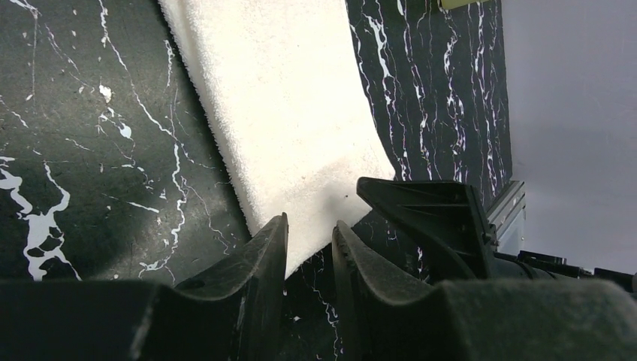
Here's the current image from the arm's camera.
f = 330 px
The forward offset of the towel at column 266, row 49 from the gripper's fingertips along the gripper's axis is 13.1 cm.
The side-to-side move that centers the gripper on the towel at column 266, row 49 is 3.1 cm to the left.
